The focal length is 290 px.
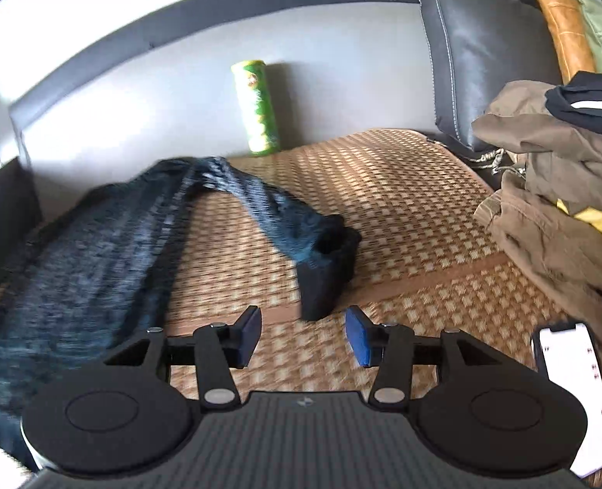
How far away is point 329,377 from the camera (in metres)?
0.19

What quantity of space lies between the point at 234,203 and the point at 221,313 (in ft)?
0.67

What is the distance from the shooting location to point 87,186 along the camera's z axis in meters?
0.61

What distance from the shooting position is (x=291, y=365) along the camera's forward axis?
20.0cm

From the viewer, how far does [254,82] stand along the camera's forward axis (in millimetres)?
544

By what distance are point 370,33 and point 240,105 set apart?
351 millimetres

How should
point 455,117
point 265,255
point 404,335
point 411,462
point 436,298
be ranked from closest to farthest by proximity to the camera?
1. point 411,462
2. point 404,335
3. point 436,298
4. point 265,255
5. point 455,117

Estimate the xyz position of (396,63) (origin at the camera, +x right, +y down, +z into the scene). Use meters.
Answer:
(0.224, -0.433, 0.564)

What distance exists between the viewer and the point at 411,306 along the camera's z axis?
0.711 feet

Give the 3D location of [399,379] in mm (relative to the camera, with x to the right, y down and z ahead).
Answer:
(25, 34, 64)

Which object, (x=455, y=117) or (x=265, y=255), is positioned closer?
(x=265, y=255)

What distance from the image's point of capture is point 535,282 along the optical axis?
192 mm

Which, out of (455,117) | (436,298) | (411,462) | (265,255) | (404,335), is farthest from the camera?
(455,117)

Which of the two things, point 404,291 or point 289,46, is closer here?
point 404,291

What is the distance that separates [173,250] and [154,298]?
3.12 inches

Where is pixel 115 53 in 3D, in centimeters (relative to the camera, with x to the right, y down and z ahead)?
(-44.7, -46.5, 47.4)

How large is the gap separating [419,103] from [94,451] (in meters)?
0.77

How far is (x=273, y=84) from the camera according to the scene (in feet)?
1.90

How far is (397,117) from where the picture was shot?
62.8cm

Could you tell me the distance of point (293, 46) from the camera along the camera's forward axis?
0.54 meters

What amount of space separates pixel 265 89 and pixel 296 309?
0.51 meters

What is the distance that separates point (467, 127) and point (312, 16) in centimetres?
42.4

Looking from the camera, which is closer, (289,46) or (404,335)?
(404,335)
